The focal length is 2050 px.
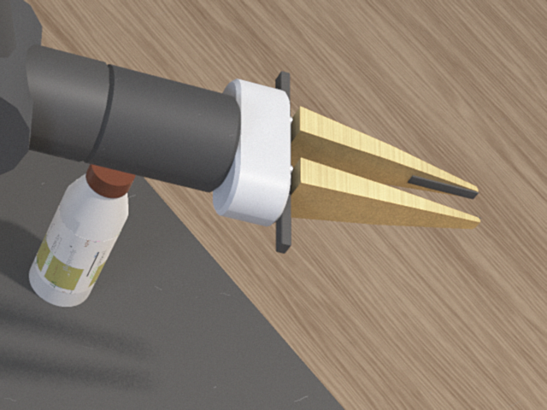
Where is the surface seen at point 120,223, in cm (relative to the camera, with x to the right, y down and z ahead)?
(-10.1, 1.2, 134.4)

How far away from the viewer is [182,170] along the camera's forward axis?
3.671 ft

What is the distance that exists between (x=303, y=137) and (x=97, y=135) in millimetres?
126

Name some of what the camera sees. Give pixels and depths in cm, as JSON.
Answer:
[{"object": "bottle", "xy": [81, 236], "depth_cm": 134.2}]

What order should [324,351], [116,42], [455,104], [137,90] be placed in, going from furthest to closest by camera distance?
[455,104], [116,42], [324,351], [137,90]

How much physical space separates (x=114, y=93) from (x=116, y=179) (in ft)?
0.74

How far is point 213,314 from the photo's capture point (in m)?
1.44

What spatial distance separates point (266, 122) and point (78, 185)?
0.762 ft

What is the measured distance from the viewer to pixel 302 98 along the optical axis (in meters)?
2.68

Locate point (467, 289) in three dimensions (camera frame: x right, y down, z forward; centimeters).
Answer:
(24.3, 10.5, 256.5)

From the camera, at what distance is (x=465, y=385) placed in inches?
96.70

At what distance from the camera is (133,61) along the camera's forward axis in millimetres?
2610

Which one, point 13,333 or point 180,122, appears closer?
point 180,122

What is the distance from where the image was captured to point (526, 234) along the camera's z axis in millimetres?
2672

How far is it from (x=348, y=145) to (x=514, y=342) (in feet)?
4.62

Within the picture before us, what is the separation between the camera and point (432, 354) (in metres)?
2.47

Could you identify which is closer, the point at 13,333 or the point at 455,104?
the point at 13,333

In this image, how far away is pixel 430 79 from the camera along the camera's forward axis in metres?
2.81
